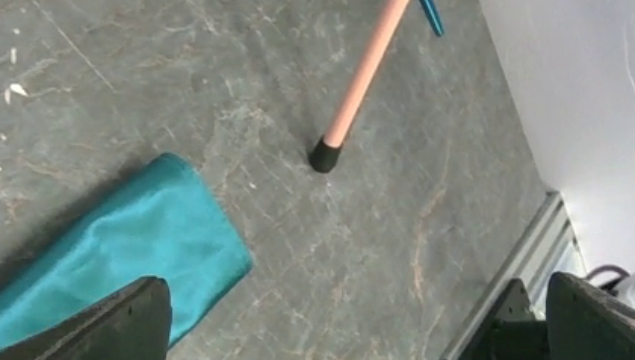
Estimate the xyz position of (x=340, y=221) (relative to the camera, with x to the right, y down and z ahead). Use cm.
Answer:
(1.9, 3.2, 50.6)

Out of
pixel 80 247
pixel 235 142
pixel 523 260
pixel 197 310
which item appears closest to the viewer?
pixel 80 247

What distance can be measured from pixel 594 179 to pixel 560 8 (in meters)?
0.225

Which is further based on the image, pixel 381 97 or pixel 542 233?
pixel 542 233

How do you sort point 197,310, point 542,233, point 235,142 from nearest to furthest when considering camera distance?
point 197,310
point 235,142
point 542,233

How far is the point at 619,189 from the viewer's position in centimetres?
81.6

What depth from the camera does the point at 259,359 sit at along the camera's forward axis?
16.48 inches

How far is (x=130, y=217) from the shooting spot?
0.340 meters

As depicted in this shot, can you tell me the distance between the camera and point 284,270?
1.479 ft

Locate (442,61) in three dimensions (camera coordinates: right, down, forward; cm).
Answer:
(13.1, -12.4, 68.0)

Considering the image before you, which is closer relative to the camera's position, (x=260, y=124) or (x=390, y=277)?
(x=260, y=124)

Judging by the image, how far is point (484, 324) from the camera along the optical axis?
2.097 feet

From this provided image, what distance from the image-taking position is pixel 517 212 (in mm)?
759

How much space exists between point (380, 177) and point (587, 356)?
1.456 ft

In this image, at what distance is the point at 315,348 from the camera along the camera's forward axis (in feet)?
1.505

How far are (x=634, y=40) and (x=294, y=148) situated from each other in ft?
1.562

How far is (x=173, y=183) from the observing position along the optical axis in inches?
14.09

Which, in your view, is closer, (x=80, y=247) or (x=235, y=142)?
(x=80, y=247)

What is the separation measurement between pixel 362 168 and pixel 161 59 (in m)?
0.198

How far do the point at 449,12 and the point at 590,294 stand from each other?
0.639 metres

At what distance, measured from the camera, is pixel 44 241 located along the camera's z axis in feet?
1.085

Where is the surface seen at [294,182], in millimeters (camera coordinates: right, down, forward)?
(-16, 2, 474)

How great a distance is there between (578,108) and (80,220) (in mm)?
651
